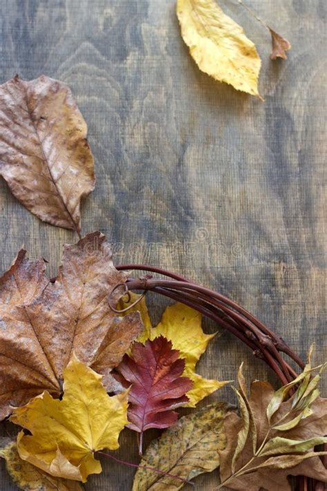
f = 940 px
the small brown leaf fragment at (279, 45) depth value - 855 millimeters.
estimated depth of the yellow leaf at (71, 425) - 765 millimeters.
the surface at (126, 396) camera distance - 757 millimeters.
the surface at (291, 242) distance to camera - 839 millimeters.
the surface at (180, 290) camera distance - 808 millimeters.
